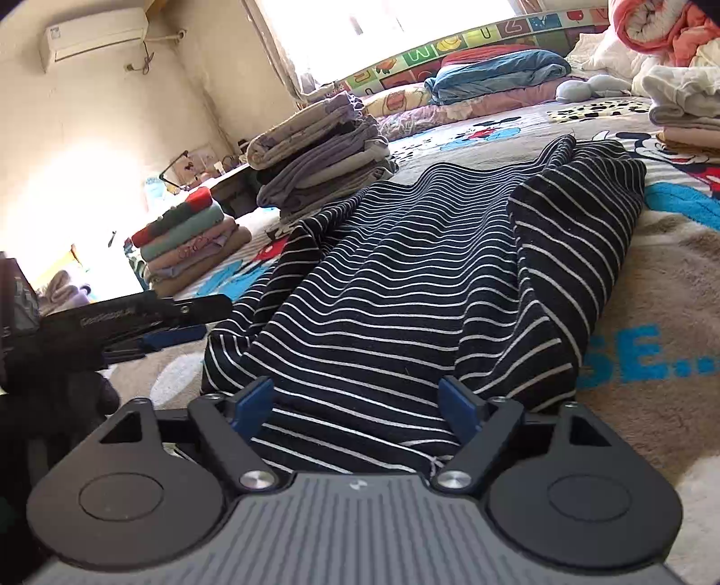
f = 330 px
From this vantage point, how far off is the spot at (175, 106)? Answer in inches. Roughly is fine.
72 inches
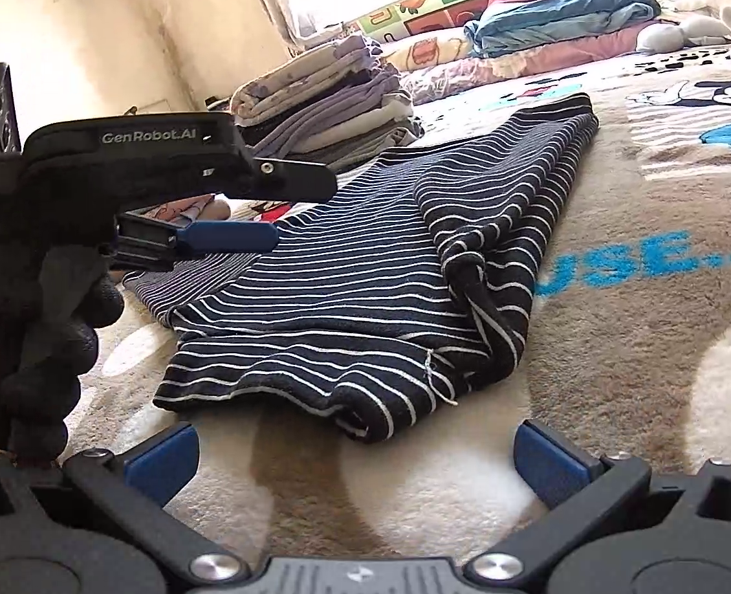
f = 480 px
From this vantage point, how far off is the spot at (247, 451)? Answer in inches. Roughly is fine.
7 inches
